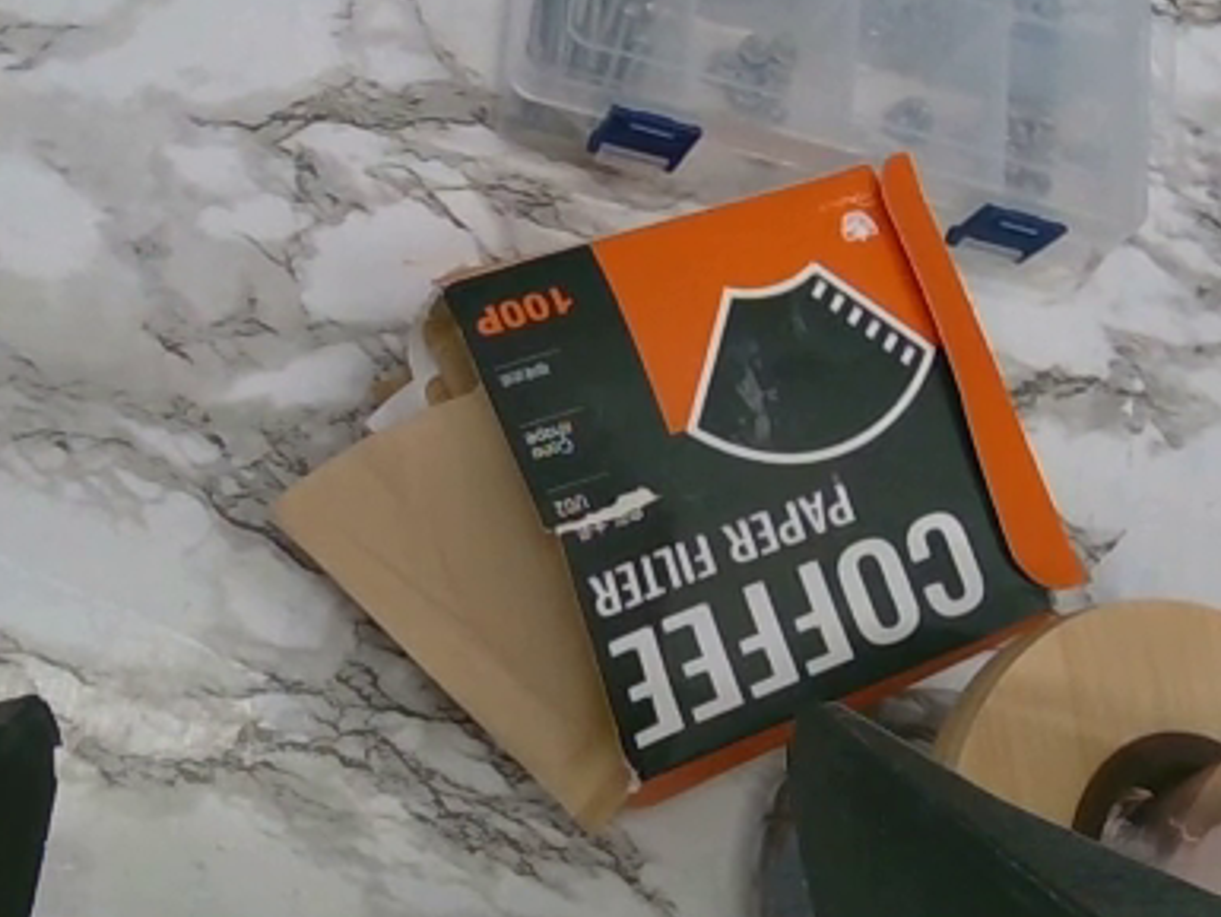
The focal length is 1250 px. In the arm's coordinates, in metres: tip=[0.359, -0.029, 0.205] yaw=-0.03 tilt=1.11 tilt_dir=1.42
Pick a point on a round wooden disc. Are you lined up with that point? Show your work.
Round wooden disc: pixel (1124, 671)
Where the gripper would land if lowered straight down: (275, 800)
Gap right in the picture ≈ 0.172 m
Gap up in the picture ≈ 0.024 m
Picture right, in the arm's axes = (cos(yaw), sin(yaw)) = (cos(-0.03), sin(-0.03)) = (1.000, -0.030)
Picture up, in the arm's axes = (-sin(yaw), cos(yaw)) = (0.030, 1.000)
Move = gap right × picture right + gap up × picture up = 0.172 × (1.000, -0.030) + 0.024 × (0.030, 1.000) = (0.173, 0.019) m
Target = tip + move = (0.359, -0.029) + (0.173, 0.019) = (0.532, -0.010) m
Length of the move = √(0.173² + 0.019²) = 0.174 m
Lined up (within 0.02 m)? 0.174 ≥ 0.02, so no
